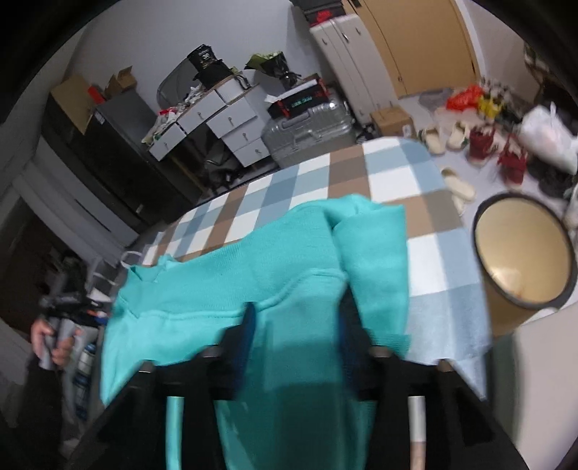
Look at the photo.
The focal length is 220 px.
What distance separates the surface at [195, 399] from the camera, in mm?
The surface at [195, 399] sits about 51 millimetres away.
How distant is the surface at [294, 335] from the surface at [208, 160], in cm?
About 170.8 centimetres.
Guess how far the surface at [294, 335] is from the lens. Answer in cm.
It's about 12.5 centimetres away.
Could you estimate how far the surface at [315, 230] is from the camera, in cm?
Somewhere near 16.4 centimetres.
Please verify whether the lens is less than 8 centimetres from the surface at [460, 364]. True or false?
false
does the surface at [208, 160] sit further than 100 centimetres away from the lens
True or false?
true
